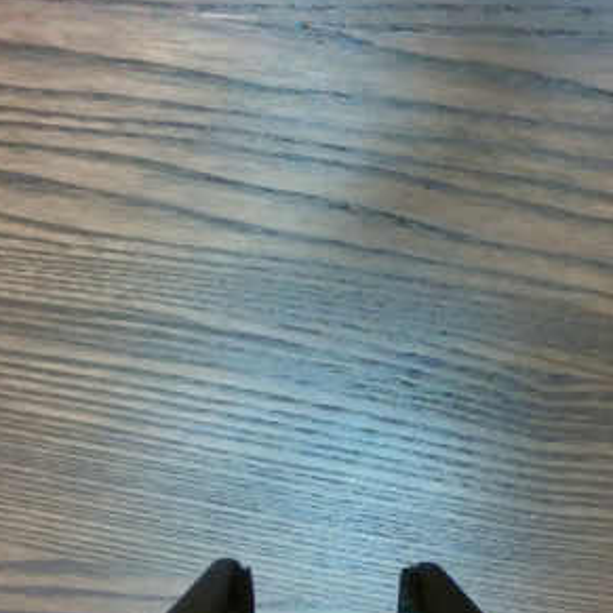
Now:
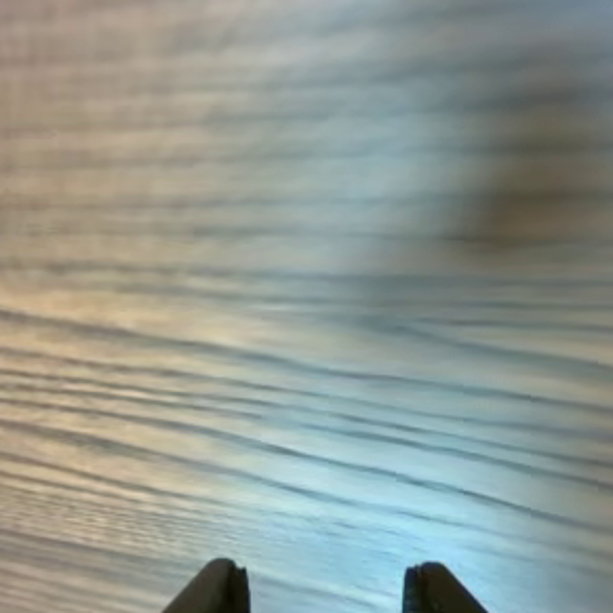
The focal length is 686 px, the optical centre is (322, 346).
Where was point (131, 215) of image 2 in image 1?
out of view
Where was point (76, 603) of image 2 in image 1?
[5, 368]
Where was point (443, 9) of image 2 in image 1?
out of view
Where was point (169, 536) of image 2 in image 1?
[100, 284]
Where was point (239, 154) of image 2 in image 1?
out of view
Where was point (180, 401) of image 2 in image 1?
[111, 128]
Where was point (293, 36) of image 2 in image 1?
out of view
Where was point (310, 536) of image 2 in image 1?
[243, 275]
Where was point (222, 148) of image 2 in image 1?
out of view
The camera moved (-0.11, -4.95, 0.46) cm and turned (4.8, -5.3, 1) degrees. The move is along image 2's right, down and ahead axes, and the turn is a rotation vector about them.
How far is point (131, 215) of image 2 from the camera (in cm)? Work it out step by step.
In image 1: out of view, so can't triangulate
Depth by eye ≈ 14.8 cm
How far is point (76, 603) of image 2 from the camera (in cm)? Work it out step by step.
In image 1: (5, 368)
Lens distortion: small
Corrected for the turn = (5, 368) rotated by (-4.8, 5.3, -1) degrees = (78, 429)
Parallax in y = 429 − 603 = -174 px
Pixels from centre = 429 − 346 = 83 px
Depth = (focal length × move down − pixels from centre × move ahead) / parallax = (686 × (-4.95) − 83 × 0.46) / (-174) = (-3395.7 − 38.18) / (-174) = -3433.88 / (-174) = 19.7 cm
